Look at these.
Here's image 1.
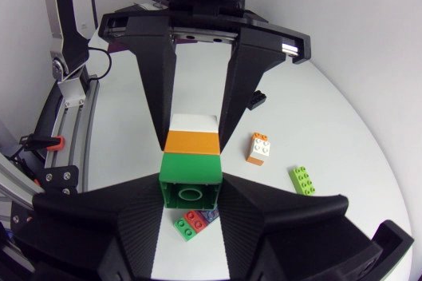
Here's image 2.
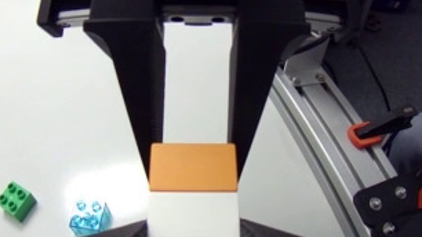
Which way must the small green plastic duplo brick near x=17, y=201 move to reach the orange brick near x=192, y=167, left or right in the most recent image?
right

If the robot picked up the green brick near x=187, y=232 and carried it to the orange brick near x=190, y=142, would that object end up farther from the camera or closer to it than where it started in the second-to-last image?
closer

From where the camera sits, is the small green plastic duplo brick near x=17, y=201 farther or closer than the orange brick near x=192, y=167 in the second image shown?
farther

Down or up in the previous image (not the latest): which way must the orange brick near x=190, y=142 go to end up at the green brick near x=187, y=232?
down

